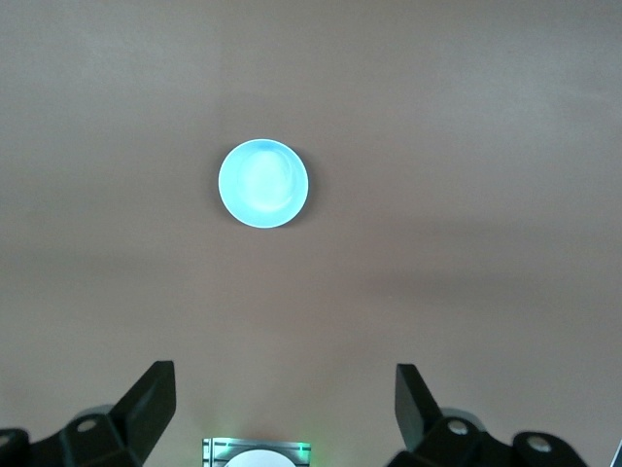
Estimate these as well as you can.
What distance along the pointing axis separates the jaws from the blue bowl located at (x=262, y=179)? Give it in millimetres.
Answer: 391 millimetres
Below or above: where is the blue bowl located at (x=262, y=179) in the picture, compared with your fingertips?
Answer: above
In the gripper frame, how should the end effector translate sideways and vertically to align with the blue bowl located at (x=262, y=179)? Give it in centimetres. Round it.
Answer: left 6 centimetres and up 9 centimetres
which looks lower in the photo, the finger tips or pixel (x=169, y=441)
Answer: pixel (x=169, y=441)
